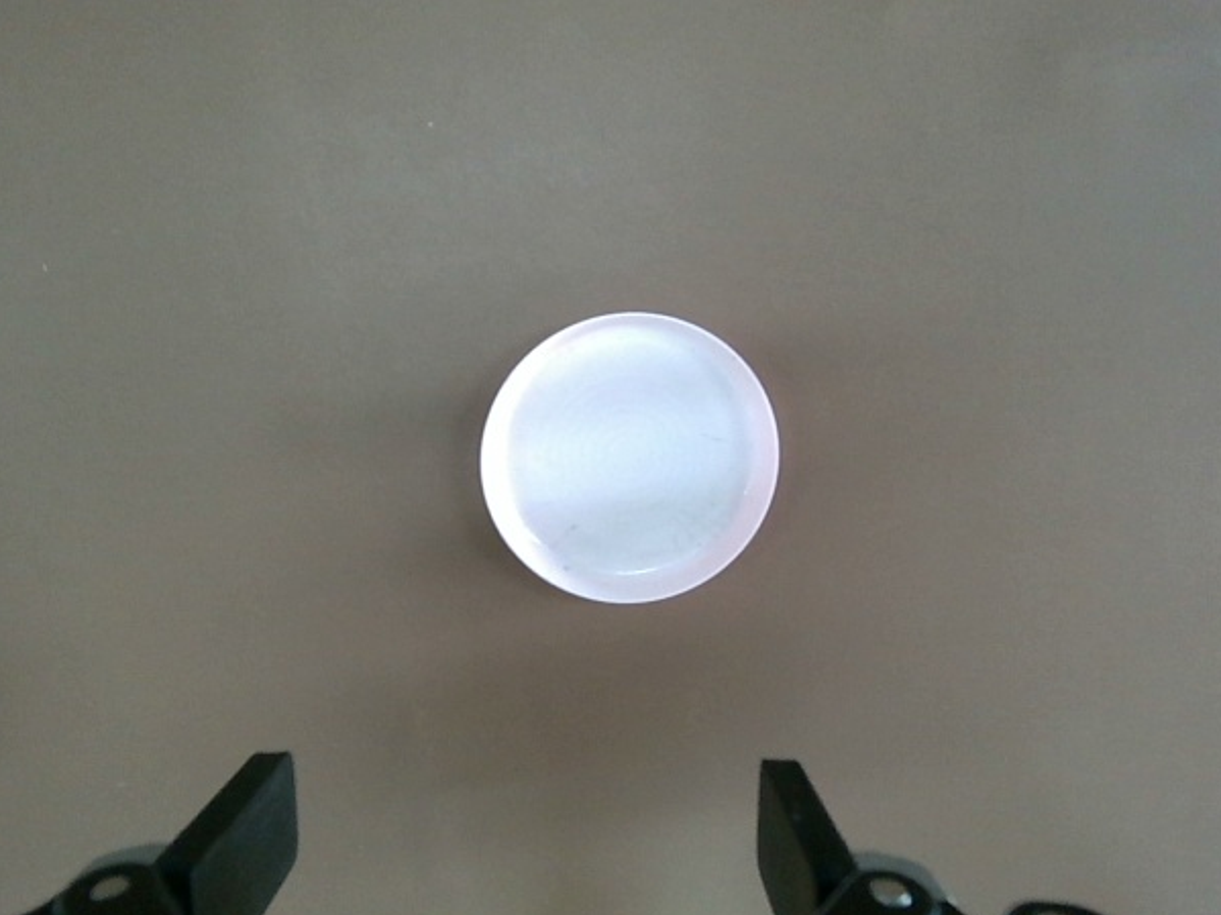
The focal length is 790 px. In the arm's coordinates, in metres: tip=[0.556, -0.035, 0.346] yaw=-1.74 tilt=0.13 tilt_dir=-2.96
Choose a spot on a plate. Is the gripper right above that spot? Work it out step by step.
Plate: pixel (628, 441)
Where the gripper would land: (538, 455)
Error right in the image: about 0.058 m
Error up in the image: about 0.008 m
Image right, in the arm's axes = (cos(yaw), sin(yaw)) = (cos(-1.74), sin(-1.74)) = (-0.168, -0.986)
Image up, in the arm's axes = (-sin(yaw), cos(yaw)) = (0.986, -0.168)
Move = error right * image right + error up * image up = 0.058 * (-0.168, -0.986) + 0.008 * (0.986, -0.168) = (-0.002, -0.059) m
Goal = tip + move = (0.556, -0.035) + (-0.002, -0.059) = (0.554, -0.094) m
Length of the move = sqrt((-0.002)^2 + (-0.059)^2) = 0.059 m
Lined up (within 0.02 m)? 0.059 >= 0.02, so no
